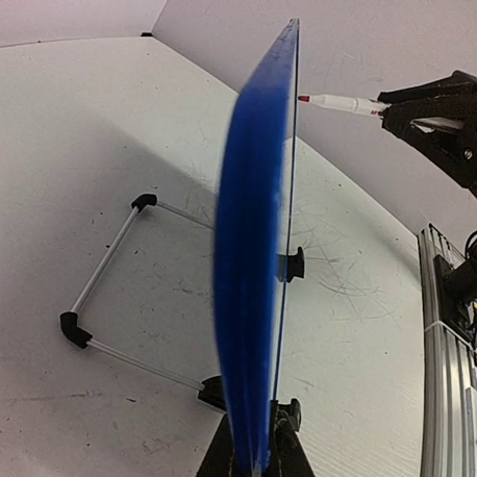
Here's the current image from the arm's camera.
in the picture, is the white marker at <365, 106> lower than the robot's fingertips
No.
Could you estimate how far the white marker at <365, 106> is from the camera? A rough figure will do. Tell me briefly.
Looks like 19 centimeters.
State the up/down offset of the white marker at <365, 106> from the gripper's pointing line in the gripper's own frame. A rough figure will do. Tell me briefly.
You need 8 centimeters up.
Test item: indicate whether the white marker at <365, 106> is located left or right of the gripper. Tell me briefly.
Hmm, right.
